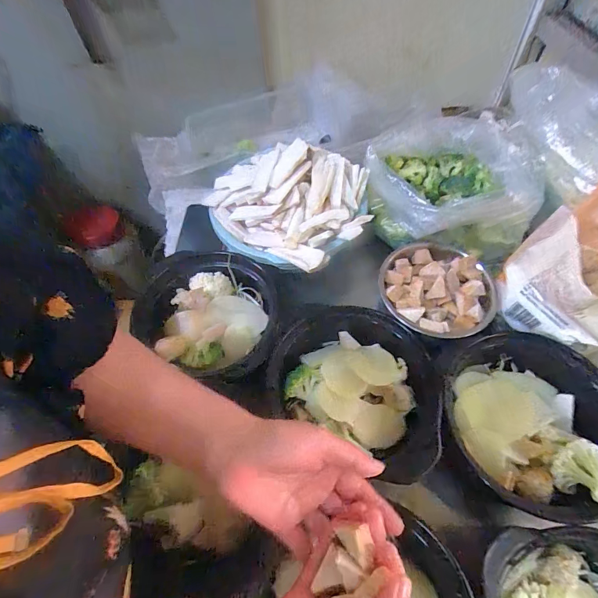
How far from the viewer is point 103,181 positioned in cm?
102.4

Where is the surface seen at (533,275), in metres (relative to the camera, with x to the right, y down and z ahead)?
(0.242, -0.024, 0.368)

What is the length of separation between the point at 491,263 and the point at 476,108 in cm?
65.8

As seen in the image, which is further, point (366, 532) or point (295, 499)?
point (295, 499)

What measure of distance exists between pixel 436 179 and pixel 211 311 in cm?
39.4

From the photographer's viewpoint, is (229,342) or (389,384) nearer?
(389,384)

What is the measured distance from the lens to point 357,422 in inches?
15.10

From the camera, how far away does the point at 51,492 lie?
195 millimetres

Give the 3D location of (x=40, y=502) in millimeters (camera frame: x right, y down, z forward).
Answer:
(-138, 108, 190)

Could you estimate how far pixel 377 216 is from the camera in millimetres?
543

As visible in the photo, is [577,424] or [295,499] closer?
[295,499]

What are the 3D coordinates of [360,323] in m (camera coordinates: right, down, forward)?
(0.074, 0.029, 0.429)

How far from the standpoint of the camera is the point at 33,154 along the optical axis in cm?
87.5

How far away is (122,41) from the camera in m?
0.701

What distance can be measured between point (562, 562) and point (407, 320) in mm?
247

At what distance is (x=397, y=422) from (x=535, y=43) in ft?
3.084

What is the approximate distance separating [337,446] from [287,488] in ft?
0.166

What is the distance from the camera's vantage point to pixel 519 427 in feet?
1.255

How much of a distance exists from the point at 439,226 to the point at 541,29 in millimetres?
709

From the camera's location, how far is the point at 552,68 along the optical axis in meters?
0.837

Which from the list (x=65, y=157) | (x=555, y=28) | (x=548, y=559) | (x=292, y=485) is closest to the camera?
(x=292, y=485)

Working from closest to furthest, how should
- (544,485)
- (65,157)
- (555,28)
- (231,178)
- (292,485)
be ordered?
(292,485)
(544,485)
(231,178)
(555,28)
(65,157)

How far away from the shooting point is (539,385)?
0.414 metres
